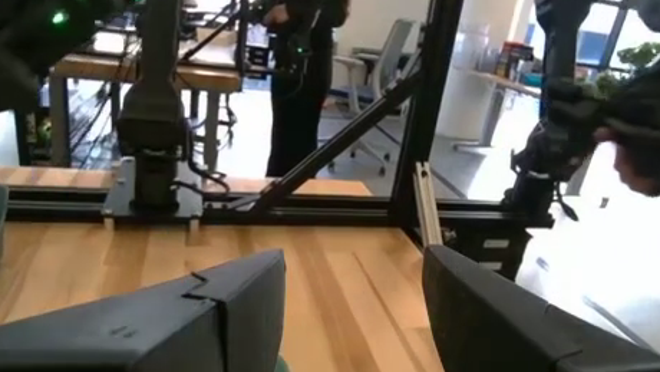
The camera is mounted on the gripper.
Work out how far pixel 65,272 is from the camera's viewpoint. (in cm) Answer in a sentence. Pixel 65,272 is at a depth of 49.1 centimetres.
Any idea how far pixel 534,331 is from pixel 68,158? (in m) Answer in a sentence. A straight line from pixel 534,331 to pixel 68,158 would be 2.088 metres long.
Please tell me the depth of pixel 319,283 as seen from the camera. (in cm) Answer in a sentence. In this image, the depth of pixel 319,283 is roughly 54.9 centimetres.
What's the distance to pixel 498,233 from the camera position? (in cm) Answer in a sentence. The distance between the lens and pixel 498,233 is 77.4 centimetres.
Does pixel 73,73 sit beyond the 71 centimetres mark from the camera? Yes.
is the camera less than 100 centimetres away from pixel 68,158 No.
